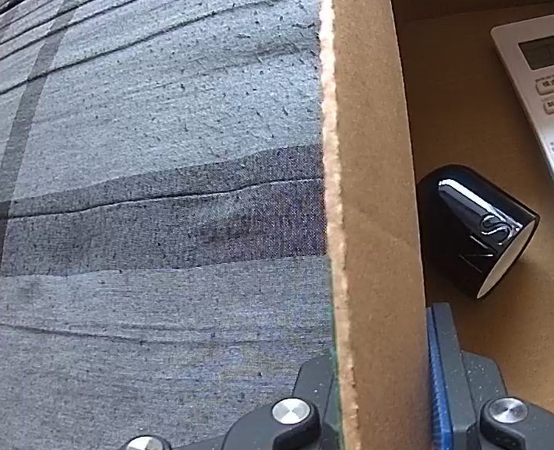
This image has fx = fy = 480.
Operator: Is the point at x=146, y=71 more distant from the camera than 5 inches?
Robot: yes
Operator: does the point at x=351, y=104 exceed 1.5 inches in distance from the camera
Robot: yes
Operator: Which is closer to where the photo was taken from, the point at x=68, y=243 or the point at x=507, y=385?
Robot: the point at x=507, y=385
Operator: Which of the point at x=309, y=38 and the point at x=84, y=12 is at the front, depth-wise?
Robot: the point at x=309, y=38
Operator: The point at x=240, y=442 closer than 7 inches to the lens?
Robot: yes
